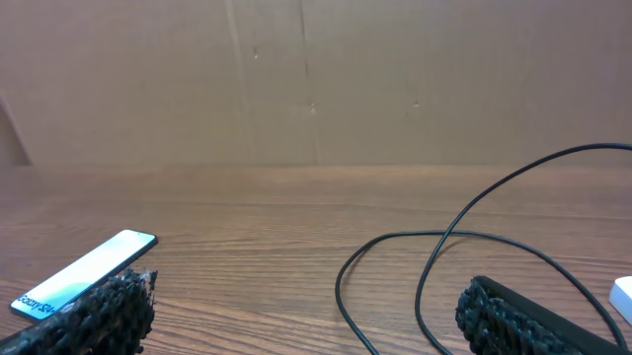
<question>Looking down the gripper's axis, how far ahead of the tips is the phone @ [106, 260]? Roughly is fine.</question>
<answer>Approx. 26 centimetres.</answer>
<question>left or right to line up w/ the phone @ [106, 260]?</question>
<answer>Left.</answer>
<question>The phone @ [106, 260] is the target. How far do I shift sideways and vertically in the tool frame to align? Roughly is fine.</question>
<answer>Left 28 centimetres / down 21 centimetres.</answer>
